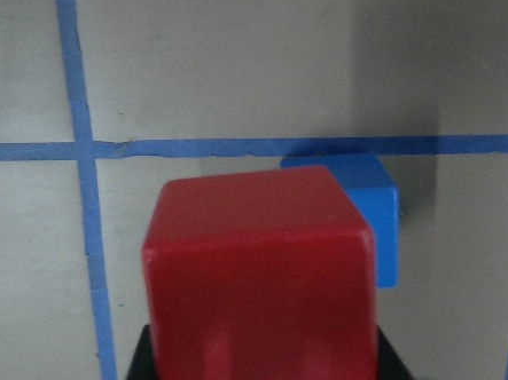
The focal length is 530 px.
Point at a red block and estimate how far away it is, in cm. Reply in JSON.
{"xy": [259, 269], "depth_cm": 11.6}
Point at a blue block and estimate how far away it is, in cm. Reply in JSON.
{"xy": [359, 174], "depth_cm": 24.4}
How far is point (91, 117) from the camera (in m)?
0.28
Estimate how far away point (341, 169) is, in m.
0.25
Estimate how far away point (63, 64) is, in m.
0.27
